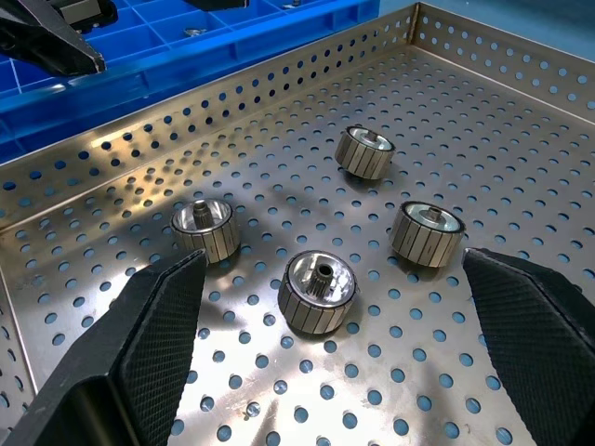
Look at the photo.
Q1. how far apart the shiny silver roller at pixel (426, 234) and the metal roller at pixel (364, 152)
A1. Straight line: 2.9in.

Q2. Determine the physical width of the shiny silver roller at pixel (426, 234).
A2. roughly 1.3in

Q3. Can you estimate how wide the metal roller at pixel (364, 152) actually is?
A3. Somewhere near 1.4in.

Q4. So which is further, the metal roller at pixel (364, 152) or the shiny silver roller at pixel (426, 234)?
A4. Looks like the metal roller.

